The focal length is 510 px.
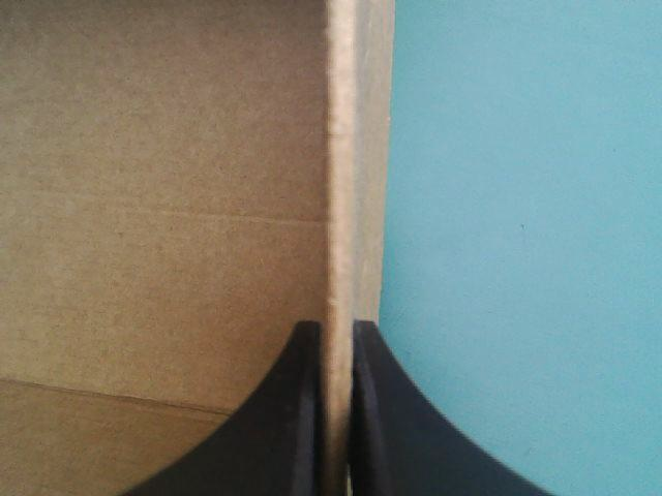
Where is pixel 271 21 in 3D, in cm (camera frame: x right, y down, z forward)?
(-1.9, -6.7, 16.9)

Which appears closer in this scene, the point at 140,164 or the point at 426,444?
the point at 426,444

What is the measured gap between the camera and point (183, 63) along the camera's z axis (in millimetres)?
169

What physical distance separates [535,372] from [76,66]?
1.034ft

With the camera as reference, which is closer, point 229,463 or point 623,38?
point 229,463

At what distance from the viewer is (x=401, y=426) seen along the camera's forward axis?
0.253ft

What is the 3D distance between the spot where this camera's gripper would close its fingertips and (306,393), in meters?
0.036

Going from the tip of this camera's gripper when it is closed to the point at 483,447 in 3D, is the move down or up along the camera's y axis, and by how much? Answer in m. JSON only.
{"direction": "down", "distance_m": 0.112}

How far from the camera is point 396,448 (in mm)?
71

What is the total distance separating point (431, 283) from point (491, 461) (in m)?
0.296

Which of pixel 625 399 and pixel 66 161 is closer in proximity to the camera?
pixel 66 161

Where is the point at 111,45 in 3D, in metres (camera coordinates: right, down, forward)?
(-0.071, -0.058, 0.168)

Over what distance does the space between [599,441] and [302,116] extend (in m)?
0.296

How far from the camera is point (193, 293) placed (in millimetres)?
174

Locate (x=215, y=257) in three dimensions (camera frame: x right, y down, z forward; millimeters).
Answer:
(-38, 11, 172)

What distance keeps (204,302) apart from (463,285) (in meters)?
0.229

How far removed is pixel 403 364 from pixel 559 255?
13.1 centimetres

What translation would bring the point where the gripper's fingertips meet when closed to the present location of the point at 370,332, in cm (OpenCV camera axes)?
(0.8, -0.8, -1.1)

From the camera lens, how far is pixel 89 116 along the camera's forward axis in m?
0.170

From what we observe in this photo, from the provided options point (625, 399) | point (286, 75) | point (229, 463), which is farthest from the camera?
point (625, 399)

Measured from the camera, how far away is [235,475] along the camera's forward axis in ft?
0.205

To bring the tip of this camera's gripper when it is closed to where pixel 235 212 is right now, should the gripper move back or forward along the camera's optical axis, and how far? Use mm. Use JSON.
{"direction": "forward", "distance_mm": 48}

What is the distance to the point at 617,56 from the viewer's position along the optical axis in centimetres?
38.7

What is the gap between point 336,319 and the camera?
9.4 cm

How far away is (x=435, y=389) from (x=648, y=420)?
133 millimetres

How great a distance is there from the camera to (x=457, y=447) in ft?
0.235

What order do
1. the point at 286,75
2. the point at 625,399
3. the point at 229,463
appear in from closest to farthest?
the point at 229,463 < the point at 286,75 < the point at 625,399
